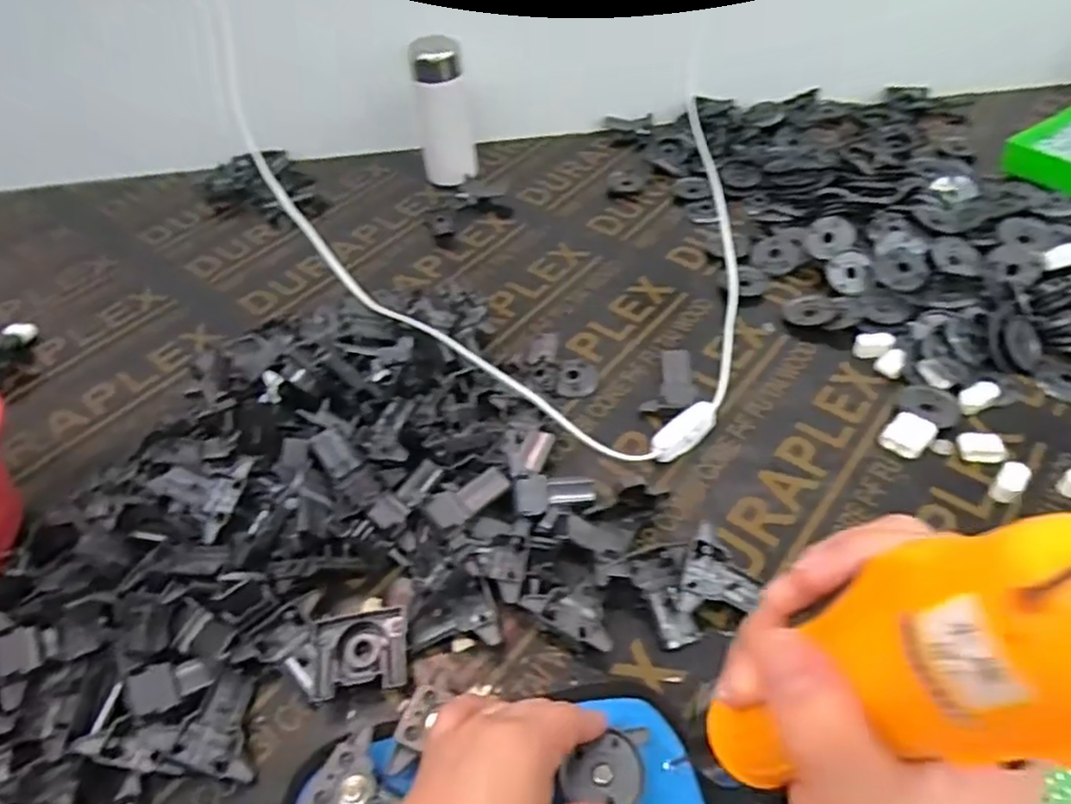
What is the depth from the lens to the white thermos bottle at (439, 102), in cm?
75.4
